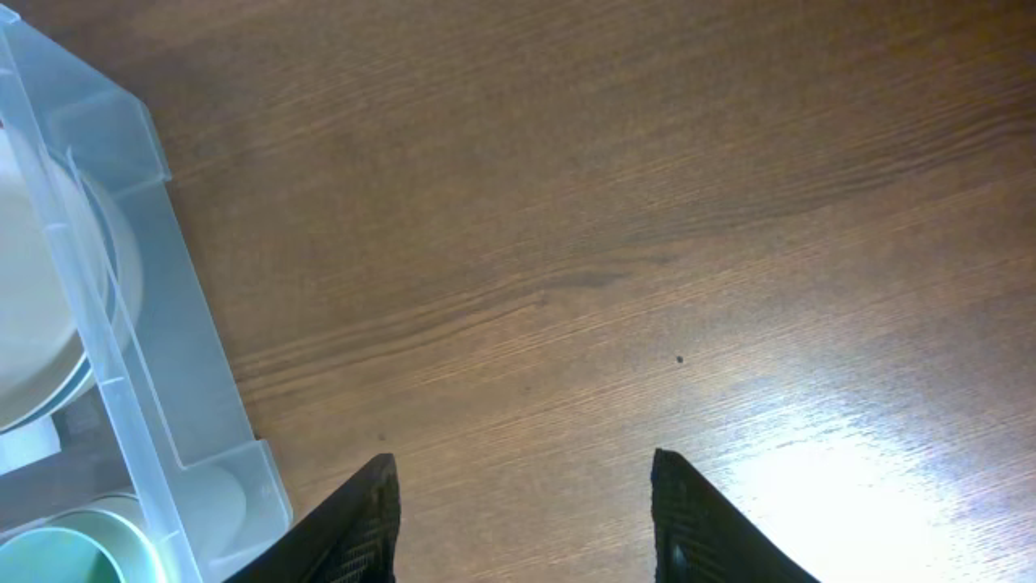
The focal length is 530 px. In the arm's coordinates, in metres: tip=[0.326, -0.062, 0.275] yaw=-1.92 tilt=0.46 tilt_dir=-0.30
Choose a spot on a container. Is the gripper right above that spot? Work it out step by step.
Container: pixel (159, 444)
Where the gripper would land: (525, 351)
Error right in the image ≈ -0.186 m
Error up in the image ≈ -0.040 m
Image right, in the arm's axes = (cos(yaw), sin(yaw)) = (cos(-1.92), sin(-1.92)) = (-0.342, -0.940)
Image up, in the arm's axes = (-sin(yaw), cos(yaw)) = (0.940, -0.342)
Move = error right × image right + error up × image up = -0.186 × (-0.342, -0.940) + (-0.040) × (0.940, -0.342) = (0.026, 0.189) m
Goal = tip + move = (0.326, -0.062) + (0.026, 0.189) = (0.352, 0.127) m
Distance to move = √(0.026² + 0.189²) = 0.191 m
Lined up (within 0.02 m)? 0.191 ≥ 0.02, so no
